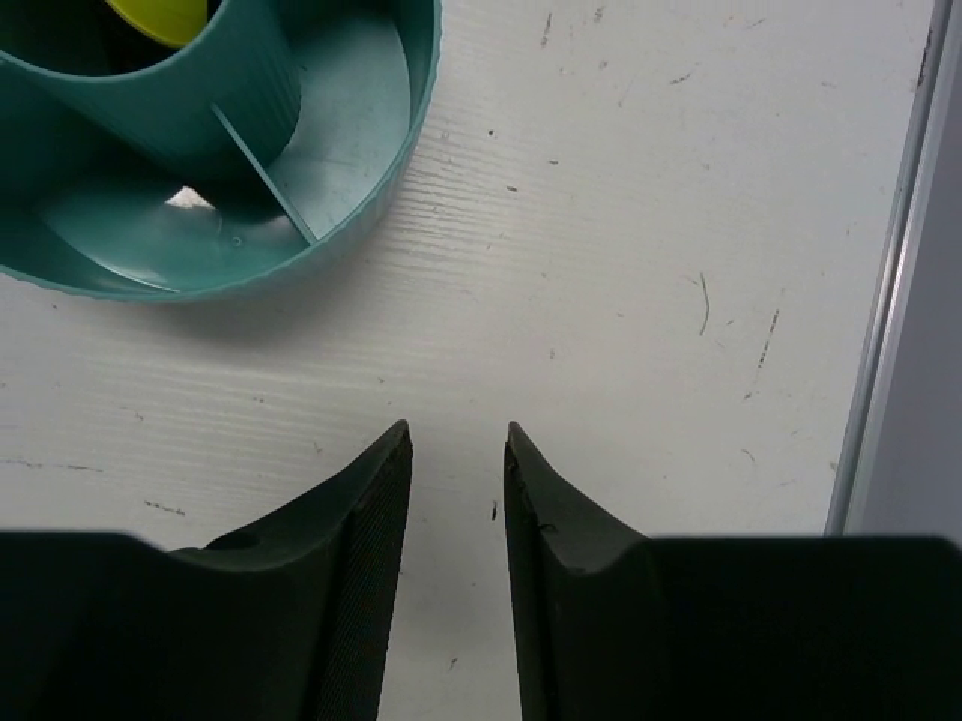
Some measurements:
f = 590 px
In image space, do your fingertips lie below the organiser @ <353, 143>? Yes.
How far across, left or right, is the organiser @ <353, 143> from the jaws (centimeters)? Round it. Left by 4 centimeters.
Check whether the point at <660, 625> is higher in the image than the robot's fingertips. No.
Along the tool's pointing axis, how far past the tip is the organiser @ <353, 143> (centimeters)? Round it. 12 centimeters.
